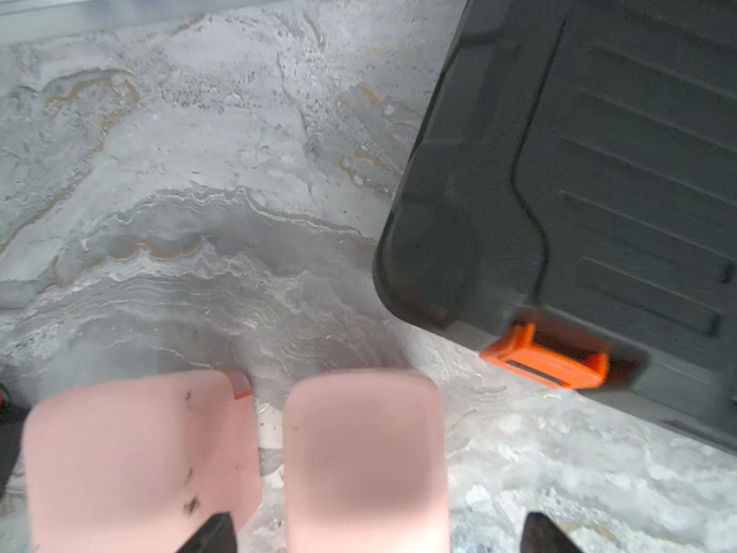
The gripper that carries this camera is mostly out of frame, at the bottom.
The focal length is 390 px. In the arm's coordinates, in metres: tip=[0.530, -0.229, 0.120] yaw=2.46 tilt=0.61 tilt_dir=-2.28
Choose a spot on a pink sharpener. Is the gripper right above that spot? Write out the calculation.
Pink sharpener: at (361, 445)
Going straight down, the gripper lands at: (379, 502)
Gap right in the image ~ -0.005 m
Gap up in the image ~ 0.016 m
Image right, in the arm's axes = (cos(yaw), sin(yaw)) = (cos(2.46), sin(2.46)) = (-0.777, 0.630)
Image up, in the arm's axes = (-sin(yaw), cos(yaw)) = (-0.630, -0.777)
Move = gap right * image right + gap up * image up = -0.005 * (-0.777, 0.630) + 0.016 * (-0.630, -0.777) = (-0.006, -0.016) m
New position = tip + move = (0.530, -0.229) + (-0.006, -0.016) = (0.524, -0.245) m
Distance to move = sqrt((-0.006)**2 + (-0.016)**2) = 0.017 m
Lined up (within 0.02 m)? 0.017 < 0.02, so yes
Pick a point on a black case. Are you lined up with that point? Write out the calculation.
Black case: at (704, 197)
Going straight down, the gripper lands at: (379, 502)
Gap right in the image ~ 0.109 m
Gap up in the image ~ 0.091 m
Image right, in the arm's axes = (cos(yaw), sin(yaw)) = (cos(2.46), sin(2.46)) = (-0.777, 0.630)
Image up, in the arm's axes = (-sin(yaw), cos(yaw)) = (-0.630, -0.777)
Move = gap right * image right + gap up * image up = 0.109 * (-0.777, 0.630) + 0.091 * (-0.630, -0.777) = (-0.142, -0.002) m
New position = tip + move = (0.530, -0.229) + (-0.142, -0.002) = (0.388, -0.231) m
Distance to move = sqrt((-0.142)**2 + (-0.002)**2) = 0.142 m
Lined up (within 0.02 m)? 0.142 >= 0.02, so no
